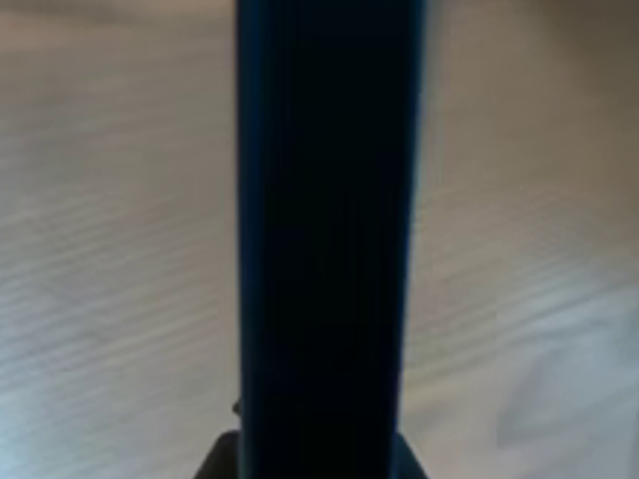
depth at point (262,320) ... 5.7 cm.
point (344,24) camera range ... 5.0 cm.
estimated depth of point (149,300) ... 29.8 cm.
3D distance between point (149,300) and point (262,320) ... 24.7 cm.
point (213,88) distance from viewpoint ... 28.6 cm.
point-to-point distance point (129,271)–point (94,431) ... 5.3 cm.
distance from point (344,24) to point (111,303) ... 25.1 cm.
